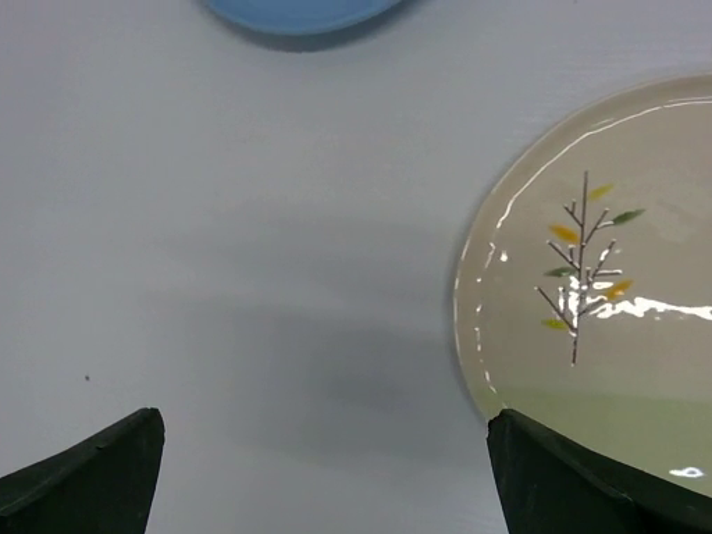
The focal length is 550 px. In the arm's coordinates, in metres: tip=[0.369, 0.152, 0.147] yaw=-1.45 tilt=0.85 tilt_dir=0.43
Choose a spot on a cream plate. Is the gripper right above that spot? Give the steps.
Cream plate: pixel (612, 285)
Where the gripper would land: (423, 362)
Offset right in the image ≈ 0.093 m
Offset up in the image ≈ 0.040 m
Image right, in the arm's axes = (cos(yaw), sin(yaw)) = (cos(-1.45), sin(-1.45)) = (0.121, -0.993)
Image up, in the arm's axes = (-sin(yaw), cos(yaw)) = (0.993, 0.121)
Move = offset right × image right + offset up × image up = 0.093 × (0.121, -0.993) + 0.040 × (0.993, 0.121) = (0.051, -0.088) m
Goal = tip + move = (0.369, 0.152) + (0.051, -0.088) = (0.420, 0.064) m
Distance to move = √(0.051² + (-0.088)²) = 0.102 m
Lined up (within 0.02 m)? 0.102 ≥ 0.02, so no
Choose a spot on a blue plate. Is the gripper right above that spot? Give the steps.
Blue plate: pixel (294, 24)
Where the gripper would land: (423, 362)
Offset right in the image ≈ -0.067 m
Offset up in the image ≈ 0.183 m
Image right, in the arm's axes = (cos(yaw), sin(yaw)) = (cos(-1.45), sin(-1.45)) = (0.121, -0.993)
Image up, in the arm's axes = (-sin(yaw), cos(yaw)) = (0.993, 0.121)
Move = offset right × image right + offset up × image up = -0.067 × (0.121, -0.993) + 0.183 × (0.993, 0.121) = (0.174, 0.089) m
Goal = tip + move = (0.369, 0.152) + (0.174, 0.089) = (0.543, 0.241) m
Distance to move = √(0.174² + 0.089²) = 0.195 m
Lined up (within 0.02 m)? 0.195 ≥ 0.02, so no
